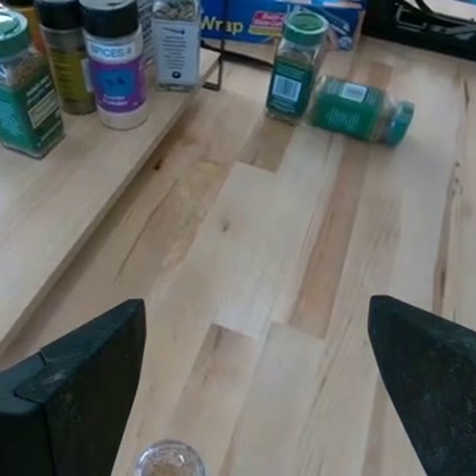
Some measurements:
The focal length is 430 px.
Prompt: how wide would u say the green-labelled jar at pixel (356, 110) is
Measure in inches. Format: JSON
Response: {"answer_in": 2.1}

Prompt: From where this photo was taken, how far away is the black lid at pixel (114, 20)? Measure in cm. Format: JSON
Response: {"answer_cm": 32.2}

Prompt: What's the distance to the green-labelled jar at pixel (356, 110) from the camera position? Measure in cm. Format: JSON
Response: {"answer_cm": 45.8}

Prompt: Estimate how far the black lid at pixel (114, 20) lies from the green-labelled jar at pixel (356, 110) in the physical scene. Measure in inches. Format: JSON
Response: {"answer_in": 10.5}

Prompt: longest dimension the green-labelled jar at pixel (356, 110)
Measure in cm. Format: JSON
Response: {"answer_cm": 10.3}

